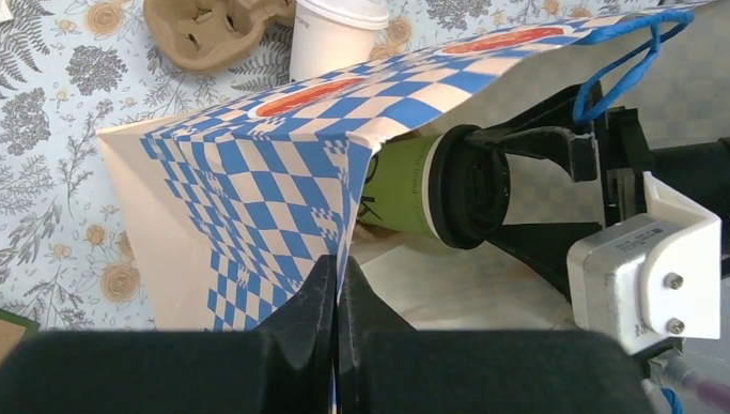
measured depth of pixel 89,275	46 cm
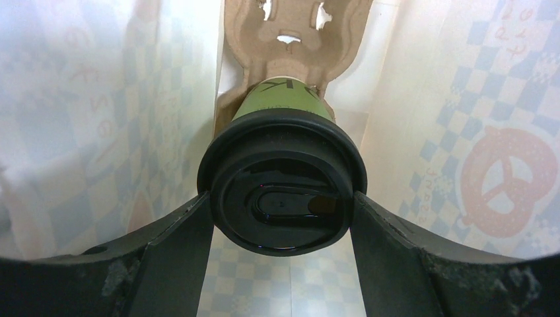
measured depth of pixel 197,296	12 cm
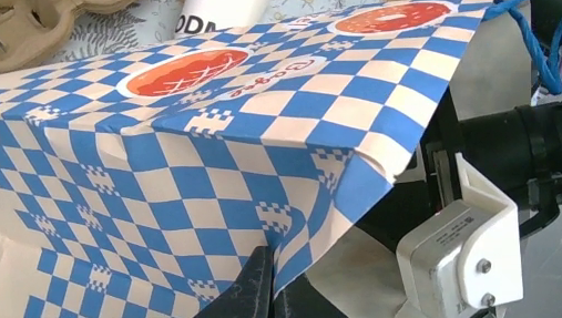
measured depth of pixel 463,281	18 cm
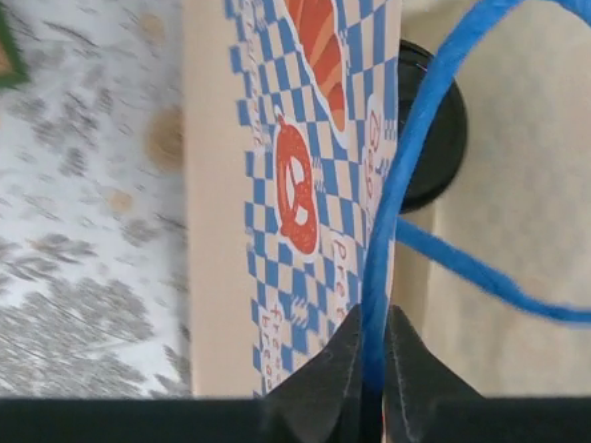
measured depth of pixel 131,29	36 cm
